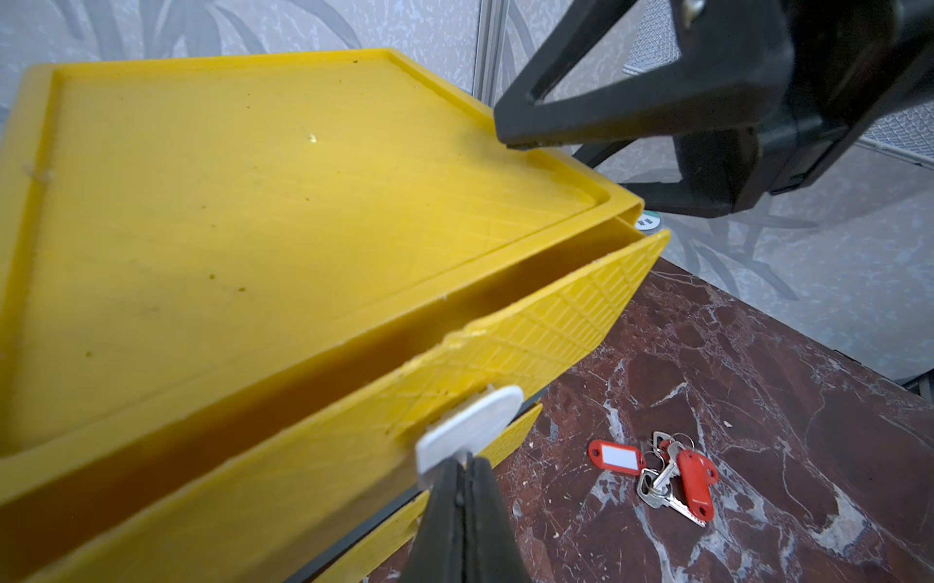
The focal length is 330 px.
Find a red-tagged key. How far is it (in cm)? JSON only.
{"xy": [611, 456], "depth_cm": 28.4}
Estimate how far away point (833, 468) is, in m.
0.301
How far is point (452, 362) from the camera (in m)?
0.076
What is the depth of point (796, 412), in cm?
33.6
